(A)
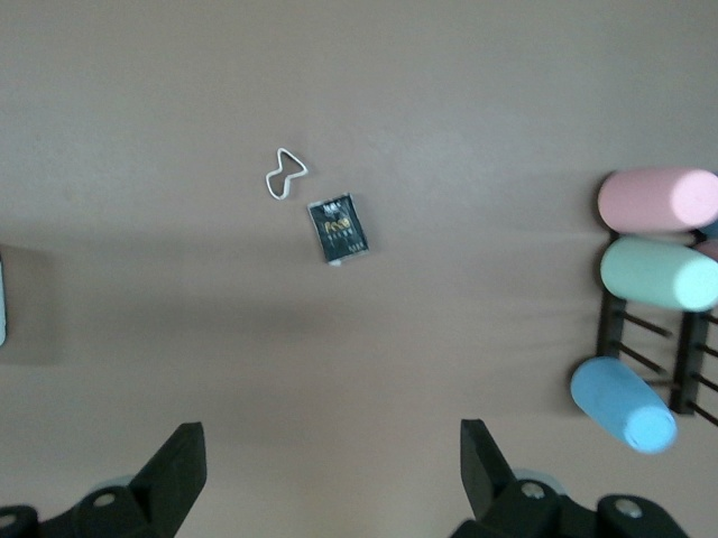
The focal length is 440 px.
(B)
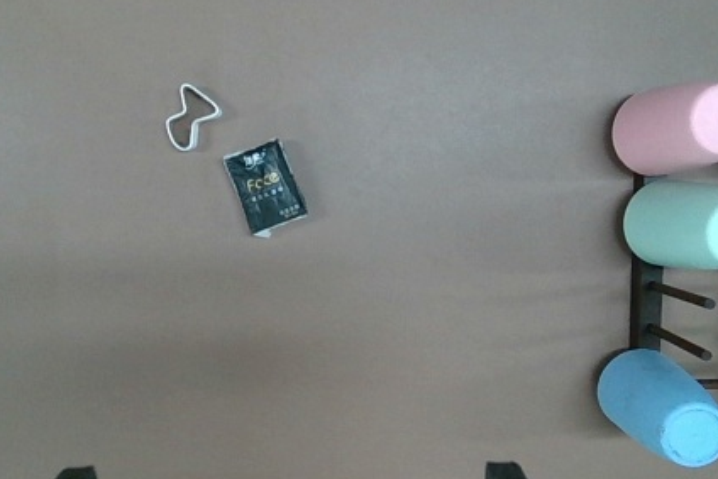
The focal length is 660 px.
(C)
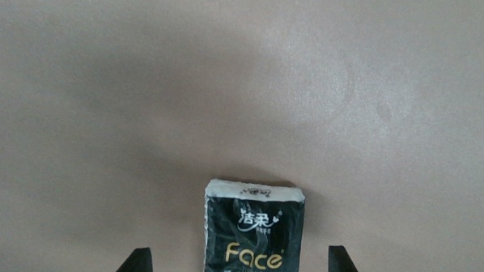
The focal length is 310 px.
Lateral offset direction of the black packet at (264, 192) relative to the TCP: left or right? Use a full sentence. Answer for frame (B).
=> With the gripper as reference, the black packet at (264, 192) sits to the left.
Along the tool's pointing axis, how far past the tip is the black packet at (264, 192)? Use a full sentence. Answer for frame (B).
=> The fingertips would draw even with the black packet at (264, 192) after a forward move of 42.4 centimeters.
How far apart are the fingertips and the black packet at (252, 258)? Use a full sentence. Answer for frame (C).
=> The gap from the gripper tips to the black packet at (252, 258) is around 0.8 centimeters.
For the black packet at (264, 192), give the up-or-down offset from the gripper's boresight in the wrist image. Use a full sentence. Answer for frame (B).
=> In the tool frame, the up-or-down offset from the tool line to the black packet at (264, 192) is 5.2 centimeters up.
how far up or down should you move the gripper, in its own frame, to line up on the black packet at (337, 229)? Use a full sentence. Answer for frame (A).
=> In the gripper's frame, the black packet at (337, 229) sits relative to its pointing line, up or down, at 6.6 centimeters up.
